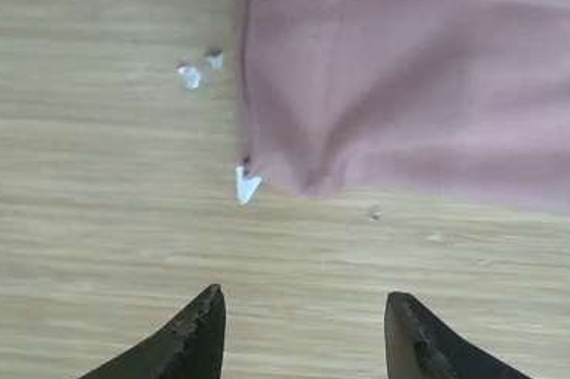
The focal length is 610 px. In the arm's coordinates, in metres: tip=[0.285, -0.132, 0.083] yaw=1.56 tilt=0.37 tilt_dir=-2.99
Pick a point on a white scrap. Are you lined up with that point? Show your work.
White scrap: pixel (248, 184)
Where the gripper would land: (323, 176)
Offset right in the image ≈ -0.027 m
Offset up in the image ≈ -0.004 m
Image right, in the arm's axes = (cos(yaw), sin(yaw)) = (cos(1.56), sin(1.56)) = (0.011, 1.000)
Image up, in the arm's axes = (-sin(yaw), cos(yaw)) = (-1.000, 0.011)
Move = offset right · image right + offset up · image up = -0.027 · (0.011, 1.000) + (-0.004) · (-1.000, 0.011) = (0.004, -0.027) m
New position = tip + move = (0.285, -0.132) + (0.004, -0.027) = (0.289, -0.159) m
Length of the move = √(0.004² + (-0.027)²) = 0.027 m
Lined up (within 0.02 m)? 0.027 ≥ 0.02, so no
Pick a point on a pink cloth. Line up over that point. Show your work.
Pink cloth: pixel (552, 31)
Where the gripper would land: (323, 176)
Offset right in the image ≈ 0.069 m
Offset up in the image ≈ 0.052 m
Image right, in the arm's axes = (cos(yaw), sin(yaw)) = (cos(1.56), sin(1.56)) = (0.011, 1.000)
Image up, in the arm's axes = (-sin(yaw), cos(yaw)) = (-1.000, 0.011)
Move = offset right · image right + offset up · image up = 0.069 · (0.011, 1.000) + 0.052 · (-1.000, 0.011) = (-0.051, 0.070) m
New position = tip + move = (0.285, -0.132) + (-0.051, 0.070) = (0.234, -0.062) m
Length of the move = √((-0.051)² + 0.070²) = 0.087 m
Lined up before the move (within 0.02 m)? 0.087 ≥ 0.02, so no
